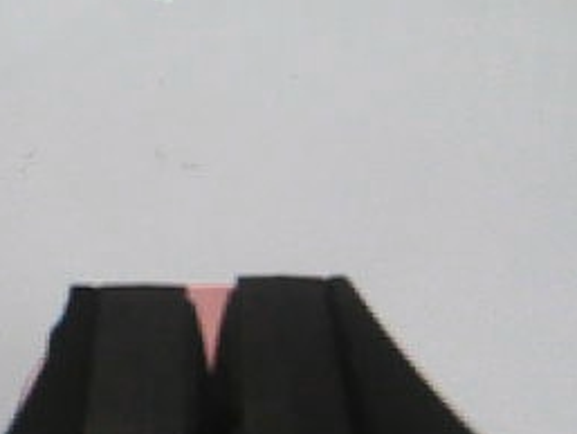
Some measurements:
How far off is the point at (90, 264) from whoever took this picture in m?
about 0.53m
Estimate the real-world distance between the point at (427, 313) and the point at (385, 417). Answer in m.
about 0.43m
I want to know how far the point at (427, 313) is from the camera. Answer in m.
about 0.52m
